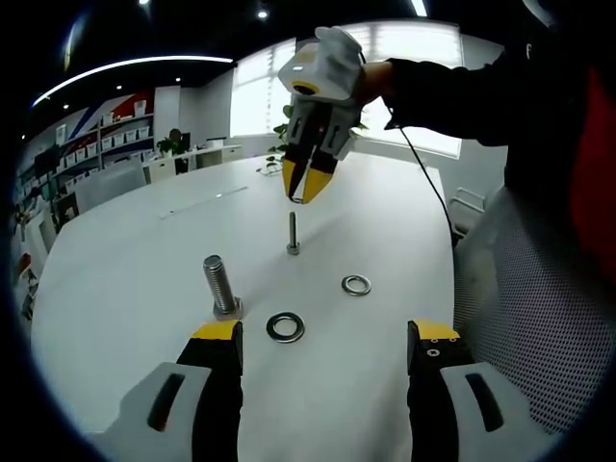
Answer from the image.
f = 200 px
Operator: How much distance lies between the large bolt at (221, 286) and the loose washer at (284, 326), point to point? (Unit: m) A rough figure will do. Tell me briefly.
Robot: About 0.07 m, straight-line.
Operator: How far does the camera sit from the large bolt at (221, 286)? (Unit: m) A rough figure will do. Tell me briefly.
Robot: 0.16 m.
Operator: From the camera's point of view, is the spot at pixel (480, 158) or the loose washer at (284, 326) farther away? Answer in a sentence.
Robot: I think the spot at pixel (480, 158).
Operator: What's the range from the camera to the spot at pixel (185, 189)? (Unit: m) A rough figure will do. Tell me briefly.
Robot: Roughly 0.60 m from the viewpoint.
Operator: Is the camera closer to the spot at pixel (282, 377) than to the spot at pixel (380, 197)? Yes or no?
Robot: Yes.
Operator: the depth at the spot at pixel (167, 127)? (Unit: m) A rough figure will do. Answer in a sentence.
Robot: It's roughly 3.47 m from the lens.
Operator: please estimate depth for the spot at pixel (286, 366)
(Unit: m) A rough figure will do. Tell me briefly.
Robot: Roughly 0.14 m.
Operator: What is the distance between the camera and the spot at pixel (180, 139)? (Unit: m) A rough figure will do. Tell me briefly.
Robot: Roughly 2.45 m.
